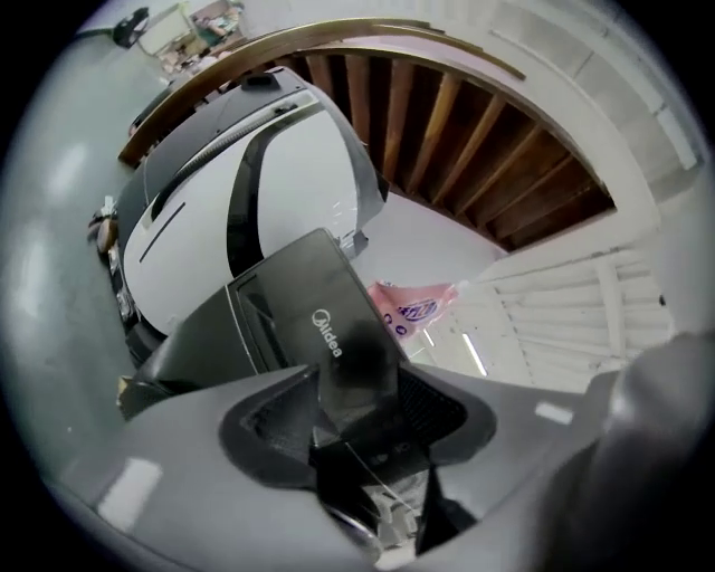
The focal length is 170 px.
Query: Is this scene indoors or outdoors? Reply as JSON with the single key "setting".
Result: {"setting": "indoors"}
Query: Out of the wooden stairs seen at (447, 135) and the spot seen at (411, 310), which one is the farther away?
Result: Of the wooden stairs seen at (447, 135) and the spot seen at (411, 310), the camera is farther from the wooden stairs.
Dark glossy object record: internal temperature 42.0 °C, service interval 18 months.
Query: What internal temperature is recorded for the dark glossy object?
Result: The recorded internal temperature of the dark glossy object is 42.0 °C.
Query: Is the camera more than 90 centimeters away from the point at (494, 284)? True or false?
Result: true
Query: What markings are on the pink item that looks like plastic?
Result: Purple or blue printed markings
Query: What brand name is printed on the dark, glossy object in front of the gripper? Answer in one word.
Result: Midea
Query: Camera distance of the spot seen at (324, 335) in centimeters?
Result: Seen from the camera, the spot seen at (324, 335) lies at a depth of 15.1 centimeters.
